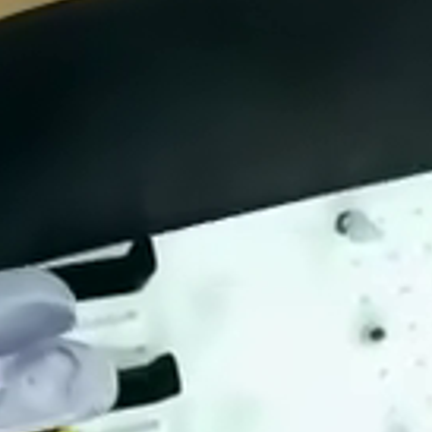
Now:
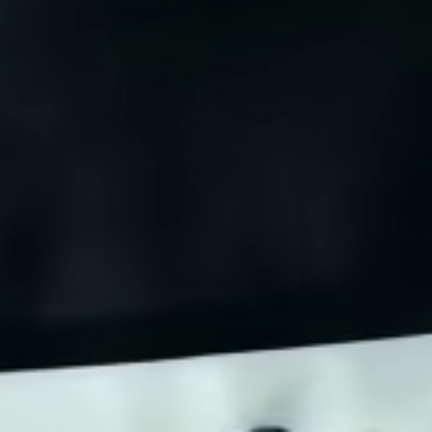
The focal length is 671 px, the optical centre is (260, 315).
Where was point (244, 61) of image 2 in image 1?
[308, 95]
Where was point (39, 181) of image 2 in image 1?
[217, 143]
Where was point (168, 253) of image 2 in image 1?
[288, 167]
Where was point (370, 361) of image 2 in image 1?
[377, 192]
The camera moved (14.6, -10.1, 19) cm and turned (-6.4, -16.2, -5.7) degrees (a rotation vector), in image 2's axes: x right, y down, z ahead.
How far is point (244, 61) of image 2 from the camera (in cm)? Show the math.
In image 1: (308, 95)
Lens distortion: too large to triangulate
Depth: about 14.3 cm
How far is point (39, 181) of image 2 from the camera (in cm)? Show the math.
In image 1: (217, 143)
Lens distortion: too large to triangulate
Depth: about 16.1 cm
